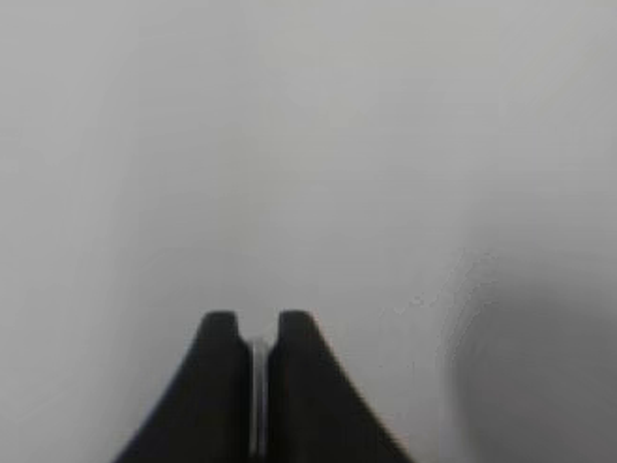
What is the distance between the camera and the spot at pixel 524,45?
Roughly 183mm.

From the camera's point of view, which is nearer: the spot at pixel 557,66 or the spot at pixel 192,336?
The spot at pixel 557,66.

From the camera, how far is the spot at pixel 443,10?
Roughly 191mm.

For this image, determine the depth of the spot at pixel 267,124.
Roughly 205mm.

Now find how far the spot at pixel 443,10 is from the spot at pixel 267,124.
Roughly 46mm.

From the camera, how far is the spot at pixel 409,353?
Roughly 185mm.

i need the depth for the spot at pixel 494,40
Roughly 186mm.

